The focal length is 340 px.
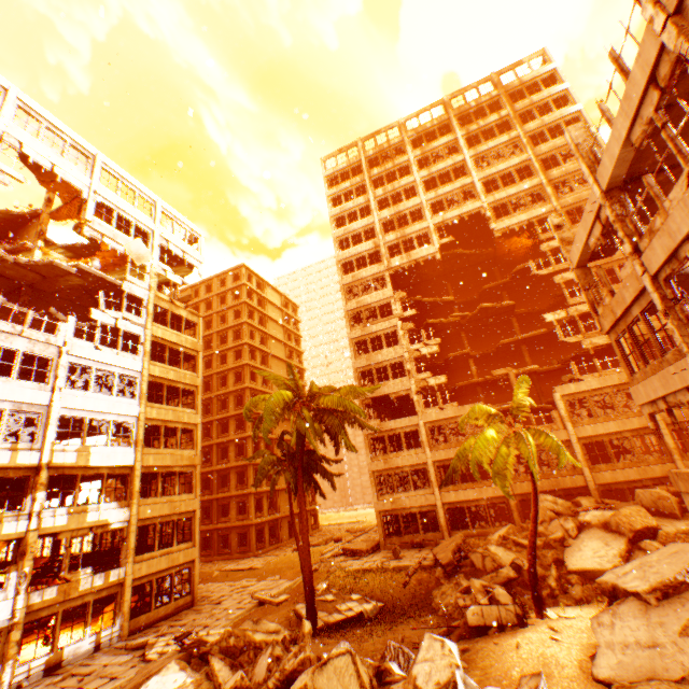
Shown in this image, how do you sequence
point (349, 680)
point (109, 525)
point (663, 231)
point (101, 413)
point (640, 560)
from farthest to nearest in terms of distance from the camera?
1. point (101, 413)
2. point (109, 525)
3. point (640, 560)
4. point (663, 231)
5. point (349, 680)

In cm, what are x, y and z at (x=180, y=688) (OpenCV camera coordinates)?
(-408, 854, 855)

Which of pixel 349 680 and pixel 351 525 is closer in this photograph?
pixel 349 680

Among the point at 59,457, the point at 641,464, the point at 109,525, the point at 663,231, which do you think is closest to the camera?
the point at 663,231

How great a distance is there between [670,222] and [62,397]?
25.7 metres

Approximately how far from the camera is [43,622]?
22.4 m

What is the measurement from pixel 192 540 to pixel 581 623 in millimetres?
22213

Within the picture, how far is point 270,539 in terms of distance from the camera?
3903 centimetres

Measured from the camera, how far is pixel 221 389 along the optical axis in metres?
44.3

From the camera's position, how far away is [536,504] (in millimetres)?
14250

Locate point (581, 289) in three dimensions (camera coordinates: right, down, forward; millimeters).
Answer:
(10341, -2415, 15008)

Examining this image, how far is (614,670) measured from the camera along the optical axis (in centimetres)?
819

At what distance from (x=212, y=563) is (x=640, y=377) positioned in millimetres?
39611

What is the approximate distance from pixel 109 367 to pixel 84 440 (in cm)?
455

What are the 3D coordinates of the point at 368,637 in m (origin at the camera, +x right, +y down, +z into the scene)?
(0.95, 11.52, 13.52)

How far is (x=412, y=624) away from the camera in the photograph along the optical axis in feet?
47.2

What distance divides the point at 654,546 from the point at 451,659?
1396 centimetres

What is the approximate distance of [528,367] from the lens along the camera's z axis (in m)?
29.5

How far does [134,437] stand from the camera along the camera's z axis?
2156 cm

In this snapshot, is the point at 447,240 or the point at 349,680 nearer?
the point at 349,680

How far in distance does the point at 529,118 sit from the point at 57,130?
4003cm

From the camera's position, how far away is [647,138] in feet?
28.1

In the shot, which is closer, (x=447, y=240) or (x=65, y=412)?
(x=65, y=412)
